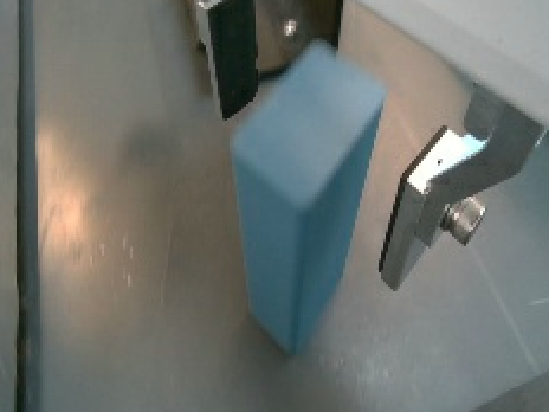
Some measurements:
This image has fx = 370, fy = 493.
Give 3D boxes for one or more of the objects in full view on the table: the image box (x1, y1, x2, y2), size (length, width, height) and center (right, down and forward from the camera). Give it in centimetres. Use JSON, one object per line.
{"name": "blue rectangular block", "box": [232, 43, 386, 353], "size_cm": [5.0, 3.4, 10.1], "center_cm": [1.3, 1.3, 16.3]}

